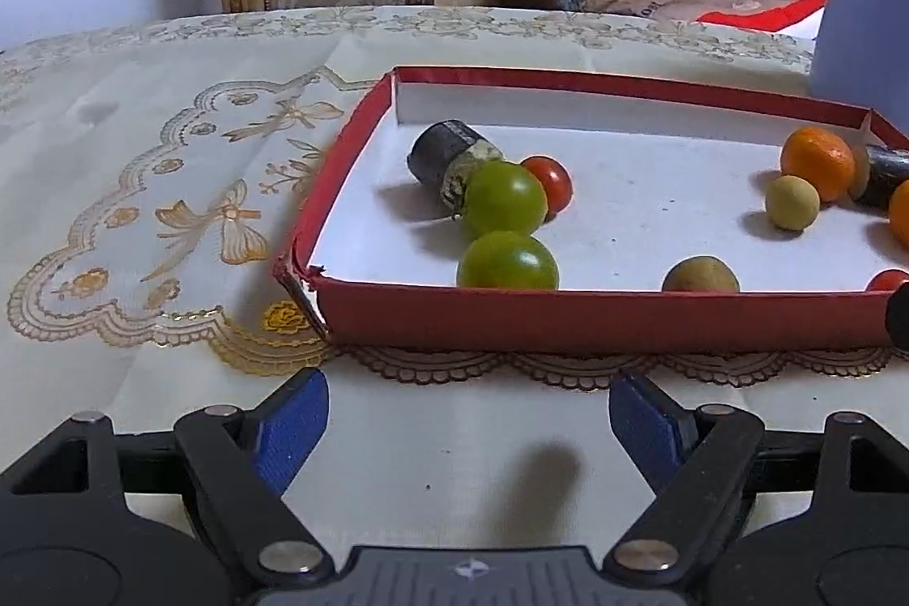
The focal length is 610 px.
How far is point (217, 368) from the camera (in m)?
0.186
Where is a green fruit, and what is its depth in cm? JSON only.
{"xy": [500, 258], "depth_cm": 19.5}
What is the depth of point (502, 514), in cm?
14.7
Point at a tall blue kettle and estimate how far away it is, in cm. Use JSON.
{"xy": [901, 46], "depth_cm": 36.1}
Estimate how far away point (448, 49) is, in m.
0.482
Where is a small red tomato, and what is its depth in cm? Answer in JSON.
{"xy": [549, 171], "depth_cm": 25.7}
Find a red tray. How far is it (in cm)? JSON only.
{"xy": [671, 167], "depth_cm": 31.2}
